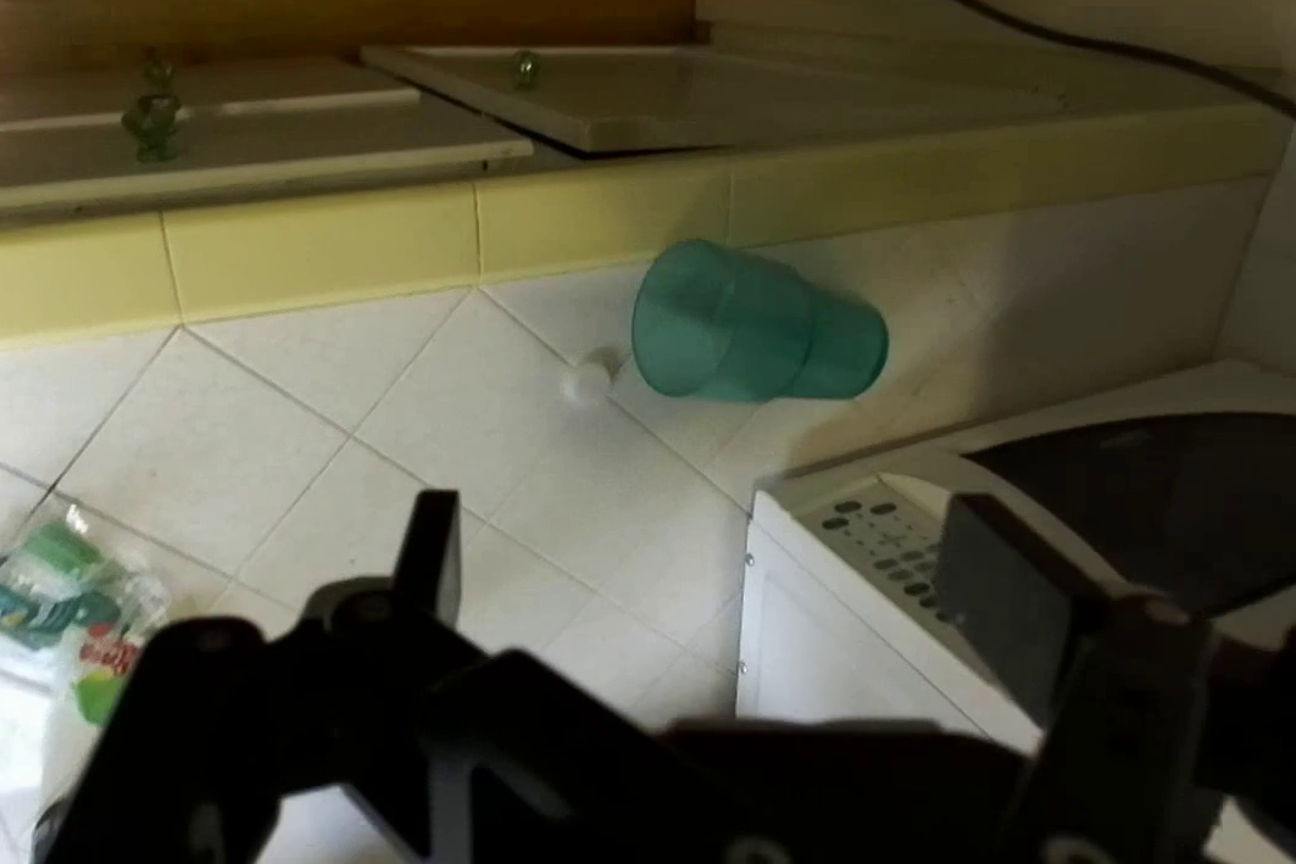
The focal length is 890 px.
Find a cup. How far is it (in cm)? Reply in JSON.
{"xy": [758, 328], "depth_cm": 47.1}
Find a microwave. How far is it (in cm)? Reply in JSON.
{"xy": [850, 669], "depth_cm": 55.0}
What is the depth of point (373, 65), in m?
1.190
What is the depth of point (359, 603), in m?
0.115
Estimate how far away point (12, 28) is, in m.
1.102
